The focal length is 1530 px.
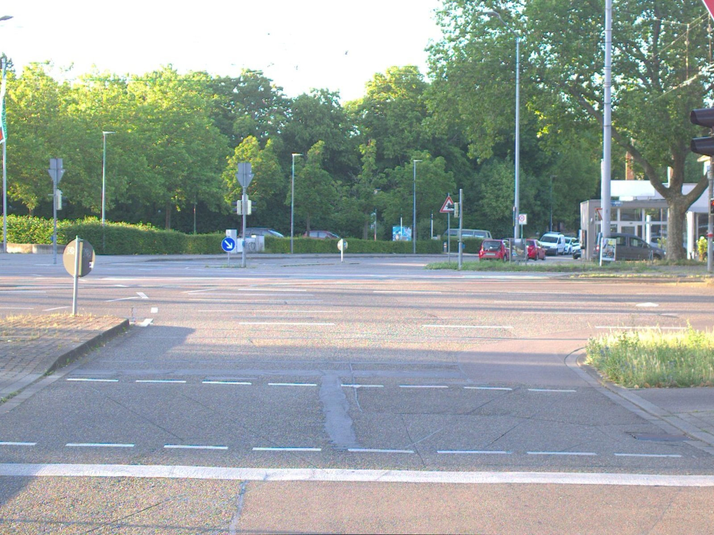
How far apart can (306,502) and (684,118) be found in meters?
56.1

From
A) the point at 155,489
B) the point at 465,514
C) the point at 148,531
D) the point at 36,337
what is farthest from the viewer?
the point at 36,337

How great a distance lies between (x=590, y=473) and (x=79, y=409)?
4.95 m

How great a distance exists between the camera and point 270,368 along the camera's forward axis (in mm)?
17520

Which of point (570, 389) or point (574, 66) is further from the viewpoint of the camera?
point (574, 66)

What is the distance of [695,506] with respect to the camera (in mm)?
9313

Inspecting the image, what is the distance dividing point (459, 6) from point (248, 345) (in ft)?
163

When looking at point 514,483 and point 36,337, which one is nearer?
point 514,483

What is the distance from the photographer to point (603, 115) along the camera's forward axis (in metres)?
73.2

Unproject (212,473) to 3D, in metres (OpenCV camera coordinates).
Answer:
(-0.96, 1.36, 10.14)

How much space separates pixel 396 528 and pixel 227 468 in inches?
95.2

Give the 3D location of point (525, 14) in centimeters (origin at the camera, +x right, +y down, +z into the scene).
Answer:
(809, -1205, 7335)

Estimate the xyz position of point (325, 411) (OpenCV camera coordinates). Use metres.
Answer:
(-0.28, 1.30, 13.84)

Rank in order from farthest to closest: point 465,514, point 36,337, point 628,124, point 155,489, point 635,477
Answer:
point 628,124 > point 36,337 > point 635,477 > point 155,489 > point 465,514

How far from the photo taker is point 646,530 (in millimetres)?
8498

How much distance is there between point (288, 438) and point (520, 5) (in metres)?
60.7

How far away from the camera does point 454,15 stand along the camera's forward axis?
69789 millimetres

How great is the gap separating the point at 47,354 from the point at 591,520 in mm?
9874

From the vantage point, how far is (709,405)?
14942 mm

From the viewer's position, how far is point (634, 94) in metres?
62.9

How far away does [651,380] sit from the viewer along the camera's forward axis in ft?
54.5

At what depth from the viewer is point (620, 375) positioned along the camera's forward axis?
1737 centimetres
